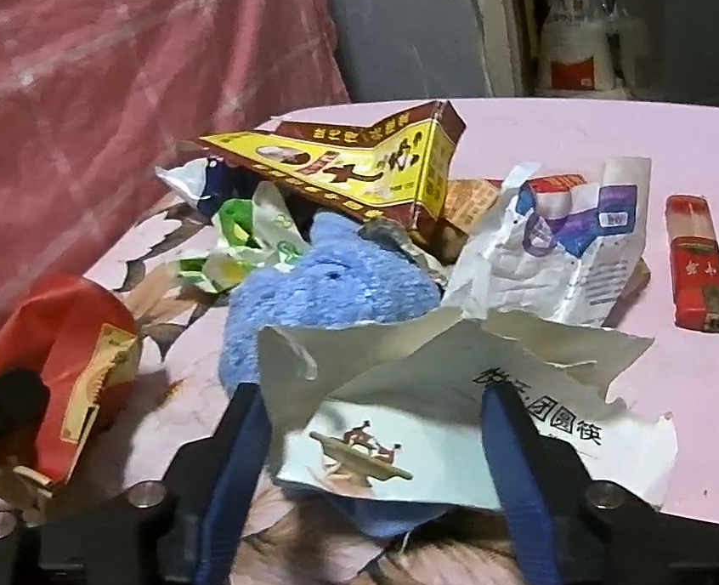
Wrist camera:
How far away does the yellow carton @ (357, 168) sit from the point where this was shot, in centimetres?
23.4cm

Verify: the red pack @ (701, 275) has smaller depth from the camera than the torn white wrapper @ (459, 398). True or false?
False

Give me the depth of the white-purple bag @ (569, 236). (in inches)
6.3in

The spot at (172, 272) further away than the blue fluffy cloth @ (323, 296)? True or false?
True

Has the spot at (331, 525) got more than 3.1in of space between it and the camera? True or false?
True

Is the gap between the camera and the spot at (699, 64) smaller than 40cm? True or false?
False

